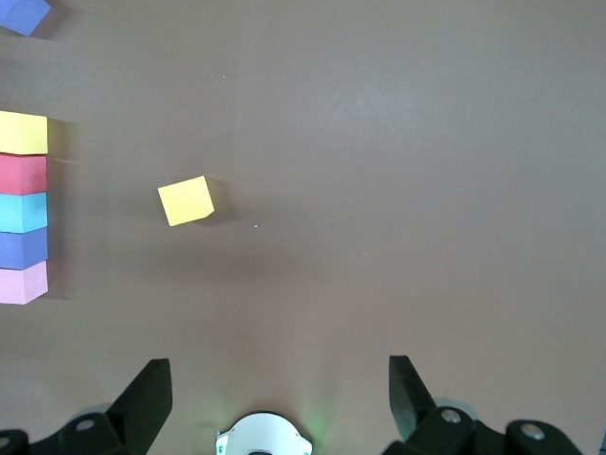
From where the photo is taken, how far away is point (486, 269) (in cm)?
66.1

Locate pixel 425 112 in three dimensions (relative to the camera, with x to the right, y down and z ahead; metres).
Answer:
(0.200, -0.188, 0.602)

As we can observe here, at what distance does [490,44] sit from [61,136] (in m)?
0.71

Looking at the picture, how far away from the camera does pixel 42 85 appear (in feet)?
1.96

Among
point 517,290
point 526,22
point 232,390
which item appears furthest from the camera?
point 232,390

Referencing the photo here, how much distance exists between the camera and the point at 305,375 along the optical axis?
2.324 feet

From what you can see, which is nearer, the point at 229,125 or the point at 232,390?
the point at 229,125

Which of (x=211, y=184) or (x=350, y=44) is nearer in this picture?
(x=350, y=44)

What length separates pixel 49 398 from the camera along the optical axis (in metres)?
0.72

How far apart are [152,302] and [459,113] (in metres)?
0.63

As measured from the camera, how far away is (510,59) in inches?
22.97

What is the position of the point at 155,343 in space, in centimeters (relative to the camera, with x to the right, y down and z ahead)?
(-27.8, 21.9, 69.6)

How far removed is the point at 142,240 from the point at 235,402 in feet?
1.18

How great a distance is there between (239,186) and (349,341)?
34.9 centimetres

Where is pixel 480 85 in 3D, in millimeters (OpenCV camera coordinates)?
(286, -229, 592)

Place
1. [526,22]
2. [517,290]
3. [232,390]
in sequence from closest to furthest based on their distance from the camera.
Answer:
[526,22] < [517,290] < [232,390]

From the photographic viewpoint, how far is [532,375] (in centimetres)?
70.6

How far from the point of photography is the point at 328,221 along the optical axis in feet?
2.11

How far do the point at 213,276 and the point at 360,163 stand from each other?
0.33 m

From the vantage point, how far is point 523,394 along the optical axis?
71.5 cm

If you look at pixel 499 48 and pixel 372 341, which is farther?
pixel 372 341

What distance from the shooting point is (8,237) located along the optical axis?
585 mm

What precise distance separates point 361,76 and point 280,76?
13.0 cm
